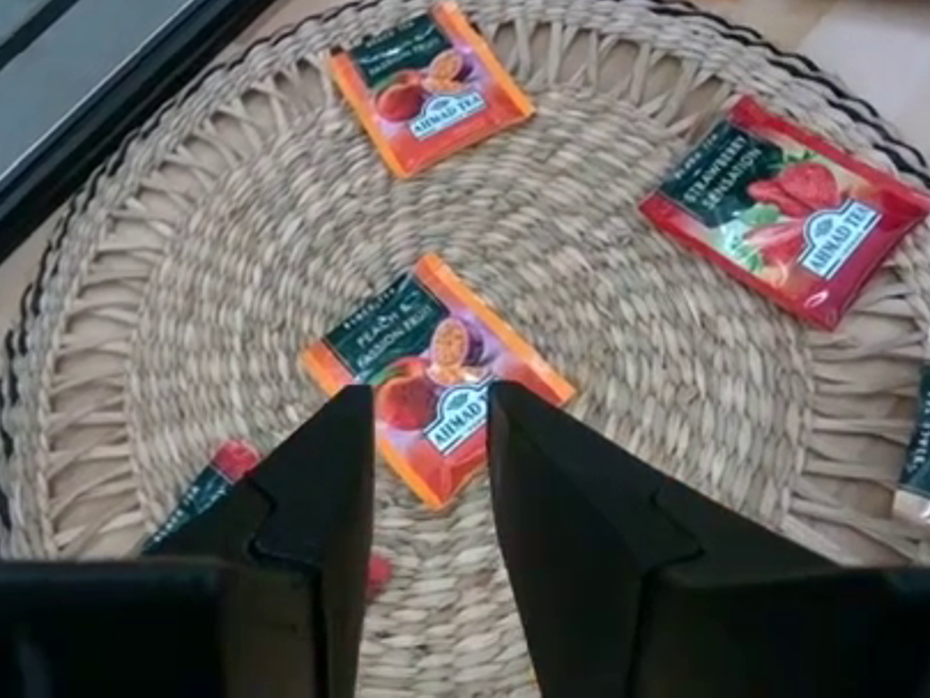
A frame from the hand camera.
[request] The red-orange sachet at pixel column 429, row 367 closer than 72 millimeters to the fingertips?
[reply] No.
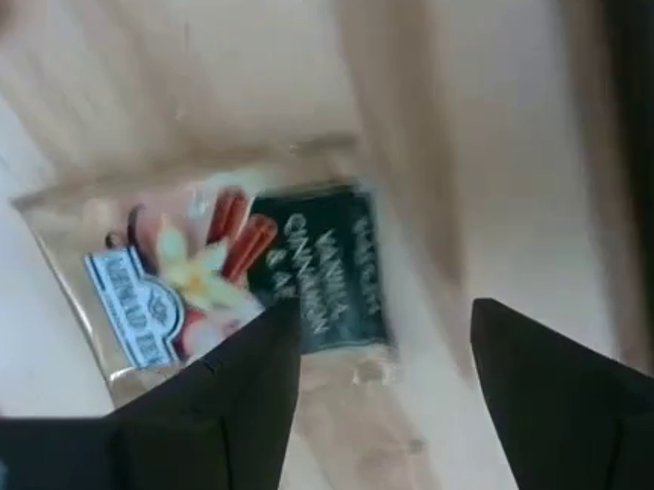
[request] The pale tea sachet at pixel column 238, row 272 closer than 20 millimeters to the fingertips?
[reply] No.
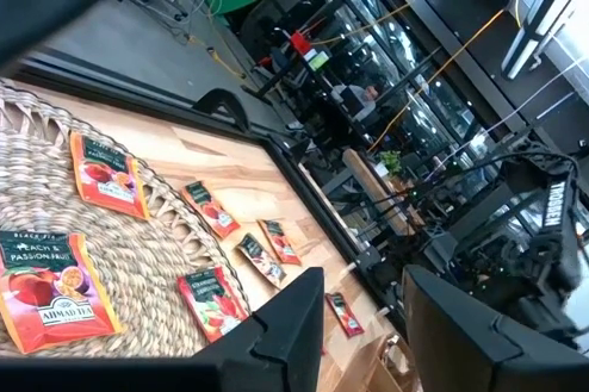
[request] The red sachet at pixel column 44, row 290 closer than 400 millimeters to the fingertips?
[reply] Yes.
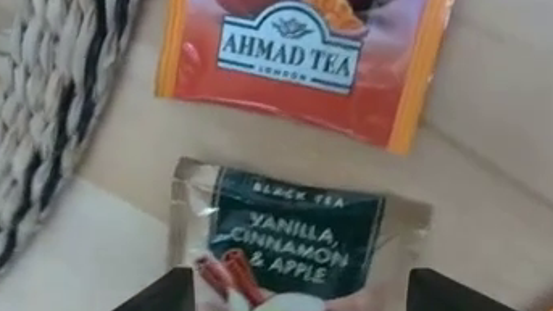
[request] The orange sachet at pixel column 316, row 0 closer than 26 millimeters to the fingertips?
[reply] No.
